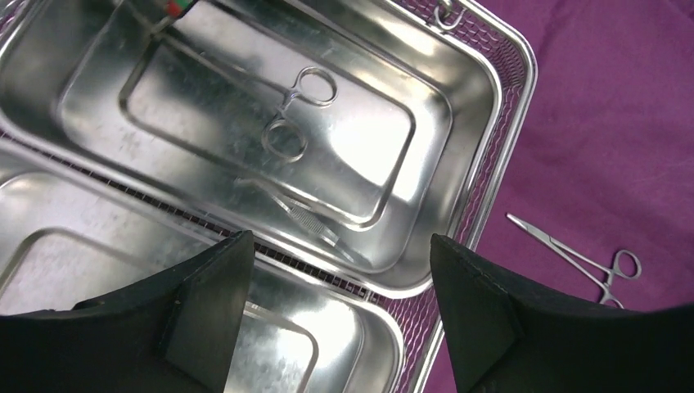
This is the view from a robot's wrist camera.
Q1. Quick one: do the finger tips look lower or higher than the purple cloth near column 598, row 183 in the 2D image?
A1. lower

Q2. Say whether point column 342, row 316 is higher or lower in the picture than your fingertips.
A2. lower

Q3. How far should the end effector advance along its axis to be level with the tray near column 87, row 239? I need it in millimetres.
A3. 25

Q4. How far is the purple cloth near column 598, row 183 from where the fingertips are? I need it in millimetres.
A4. 269

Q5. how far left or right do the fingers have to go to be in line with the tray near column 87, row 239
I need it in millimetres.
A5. 141 left

